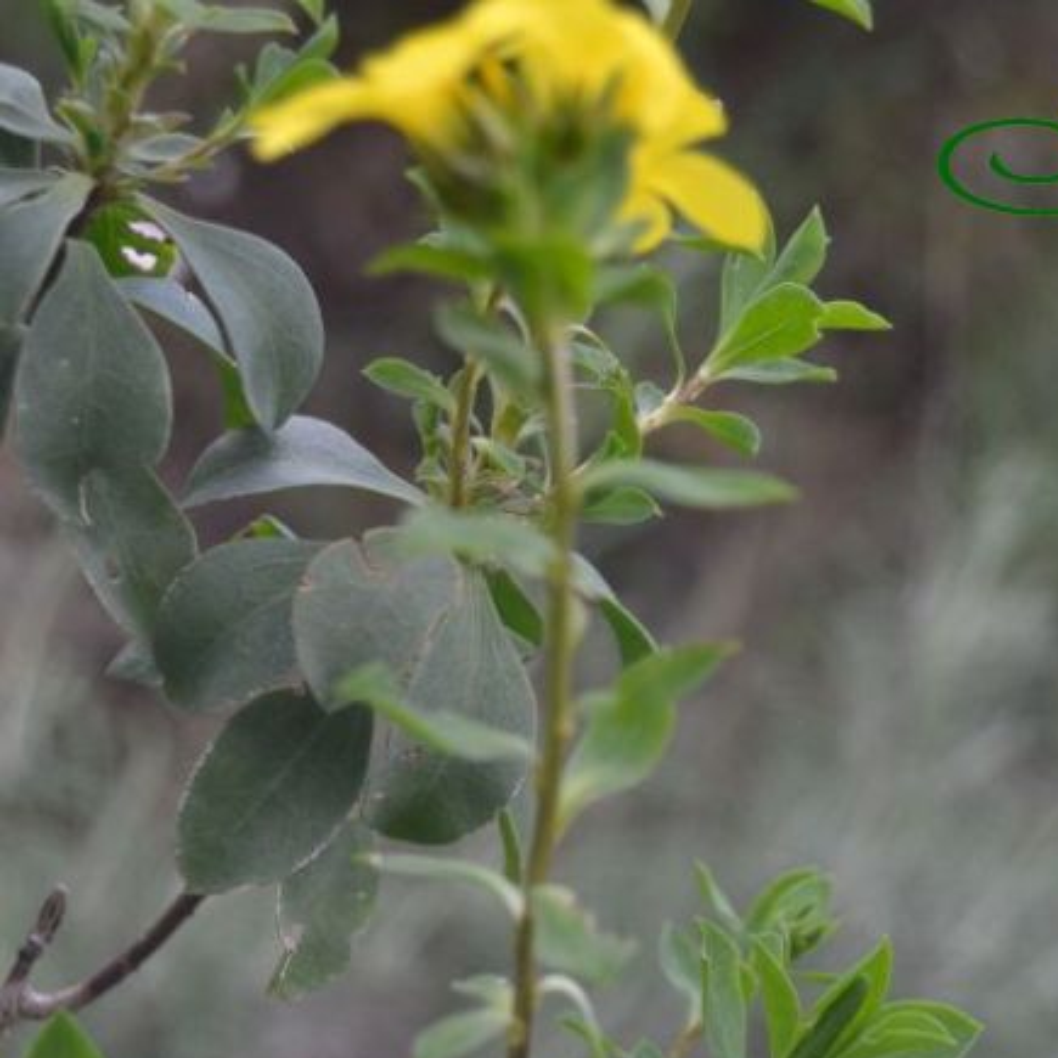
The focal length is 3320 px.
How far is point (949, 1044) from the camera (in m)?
0.427
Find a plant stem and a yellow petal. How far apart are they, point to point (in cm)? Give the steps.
Plant stem: at (550, 726), depth ~ 37.2 cm
Yellow petal: at (711, 198), depth ~ 37.7 cm
Difference in the image plane ~ 6.3 cm
Depth difference = 37.7 - 37.2 = 0.5 cm
Straight-line distance = sqrt(difference in the image plane**2 + depth difference**2) = sqrt(6.3**2 + 0.5**2) = 6.3 cm
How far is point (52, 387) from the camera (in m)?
0.428
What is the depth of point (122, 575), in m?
0.431
